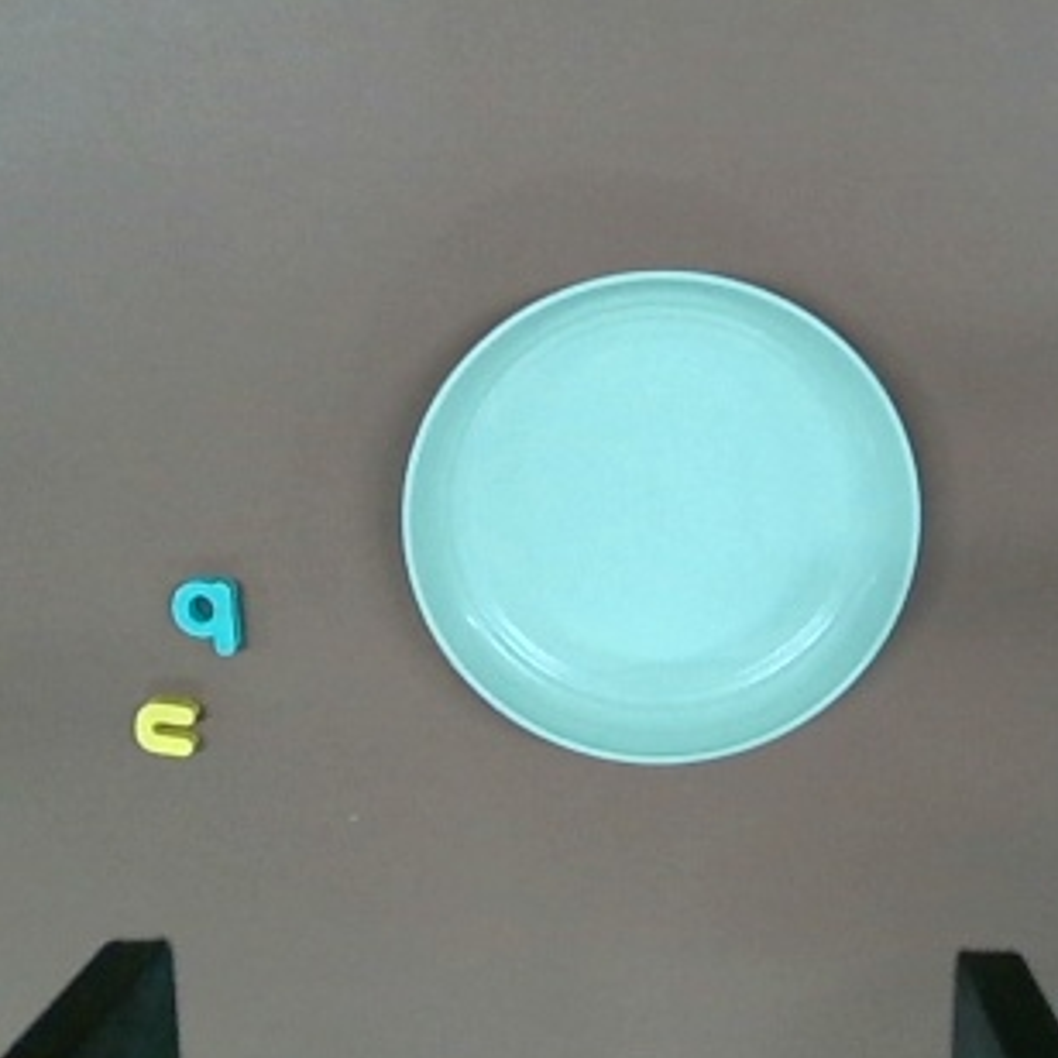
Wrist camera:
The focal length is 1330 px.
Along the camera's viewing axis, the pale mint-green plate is 526 mm out.
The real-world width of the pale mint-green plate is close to 198 mm.
